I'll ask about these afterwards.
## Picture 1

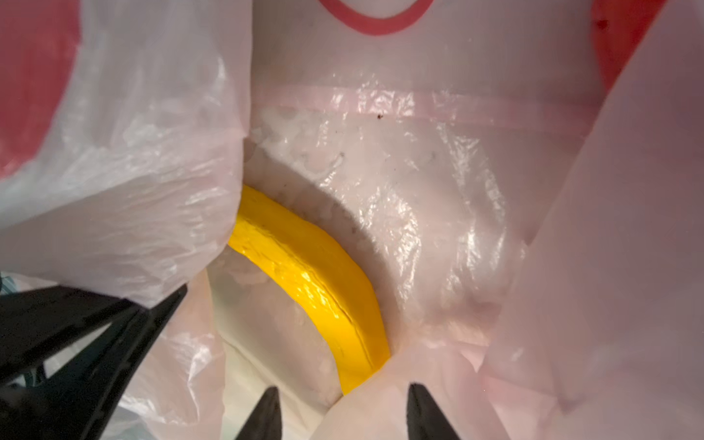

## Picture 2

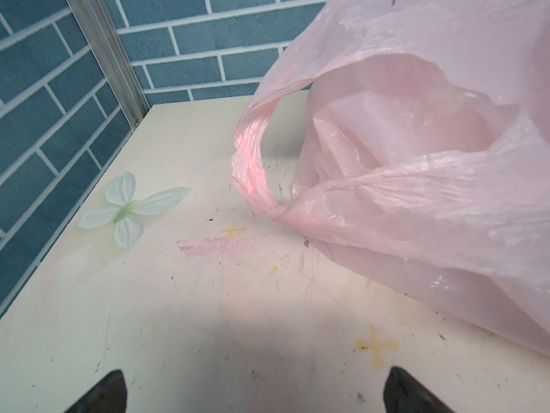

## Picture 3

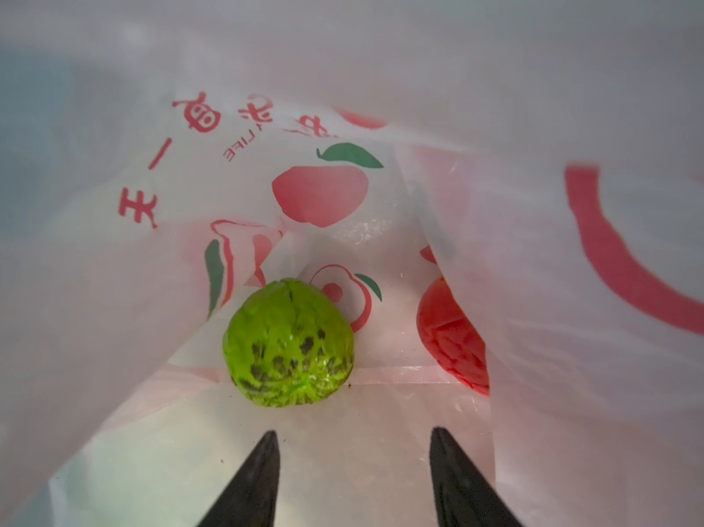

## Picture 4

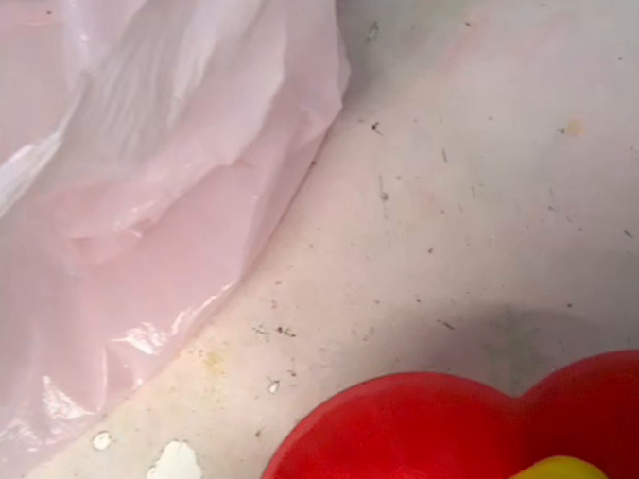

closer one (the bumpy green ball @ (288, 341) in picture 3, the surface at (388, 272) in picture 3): The bumpy green ball @ (288, 341) in picture 3.
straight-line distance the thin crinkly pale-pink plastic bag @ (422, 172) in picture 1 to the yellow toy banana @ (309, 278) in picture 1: 67 mm.
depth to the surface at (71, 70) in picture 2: 342 mm.
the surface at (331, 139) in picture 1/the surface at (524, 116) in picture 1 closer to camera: The surface at (524, 116) in picture 1.
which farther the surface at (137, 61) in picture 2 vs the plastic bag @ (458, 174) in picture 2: The surface at (137, 61) in picture 2.
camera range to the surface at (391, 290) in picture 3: 197 mm.
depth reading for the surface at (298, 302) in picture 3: 164 mm.
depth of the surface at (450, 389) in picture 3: 180 mm.
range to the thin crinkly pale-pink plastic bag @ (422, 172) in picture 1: 144 mm.
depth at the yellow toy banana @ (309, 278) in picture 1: 150 mm.
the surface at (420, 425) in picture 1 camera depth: 80 mm.
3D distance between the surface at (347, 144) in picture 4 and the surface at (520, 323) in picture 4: 92 mm.
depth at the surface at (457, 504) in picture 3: 68 mm.
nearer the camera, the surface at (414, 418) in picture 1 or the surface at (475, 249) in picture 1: The surface at (414, 418) in picture 1.
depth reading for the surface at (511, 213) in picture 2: 90 mm.
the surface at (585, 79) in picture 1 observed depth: 116 mm.
